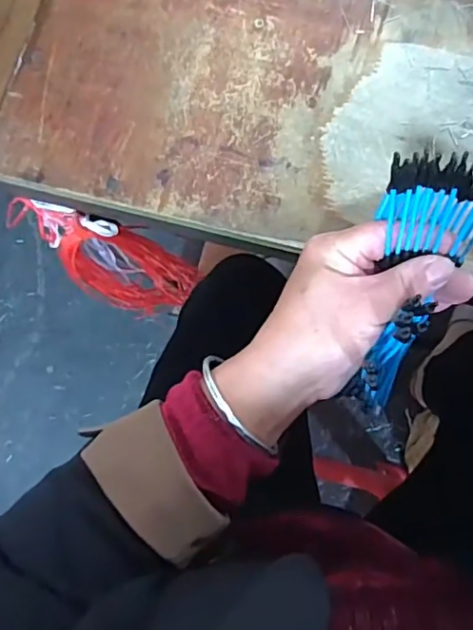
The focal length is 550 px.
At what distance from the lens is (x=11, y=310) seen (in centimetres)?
118.6

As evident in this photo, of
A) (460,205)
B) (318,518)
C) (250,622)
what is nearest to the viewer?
(250,622)

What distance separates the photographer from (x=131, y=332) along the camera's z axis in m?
1.144

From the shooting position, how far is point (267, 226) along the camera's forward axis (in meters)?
0.348

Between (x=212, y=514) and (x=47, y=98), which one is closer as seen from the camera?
(x=212, y=514)

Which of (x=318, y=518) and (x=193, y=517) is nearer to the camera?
(x=193, y=517)

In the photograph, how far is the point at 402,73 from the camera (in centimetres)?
35.1

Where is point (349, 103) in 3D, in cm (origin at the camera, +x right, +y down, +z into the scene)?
(7.6, -14.2, 35.2)

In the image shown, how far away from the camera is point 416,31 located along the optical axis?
35.4 centimetres

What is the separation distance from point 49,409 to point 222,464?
957 millimetres

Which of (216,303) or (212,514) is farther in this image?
(216,303)

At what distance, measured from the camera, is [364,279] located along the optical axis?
280mm

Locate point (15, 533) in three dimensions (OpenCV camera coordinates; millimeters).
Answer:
(-109, 108, 296)

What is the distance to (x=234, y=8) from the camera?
36.5 cm

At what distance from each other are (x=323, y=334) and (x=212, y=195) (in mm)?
130

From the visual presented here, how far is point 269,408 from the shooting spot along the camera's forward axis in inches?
11.46

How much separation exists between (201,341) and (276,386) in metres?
0.255

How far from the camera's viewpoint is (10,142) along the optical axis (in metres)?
0.364

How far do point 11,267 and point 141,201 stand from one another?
3.070ft

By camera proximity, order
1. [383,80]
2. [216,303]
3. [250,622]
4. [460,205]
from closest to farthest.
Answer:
[250,622] → [460,205] → [383,80] → [216,303]

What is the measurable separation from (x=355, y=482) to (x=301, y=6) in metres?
0.742

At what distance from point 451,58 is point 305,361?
0.239 meters

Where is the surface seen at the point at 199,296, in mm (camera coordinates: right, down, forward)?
(-35, -18, 529)
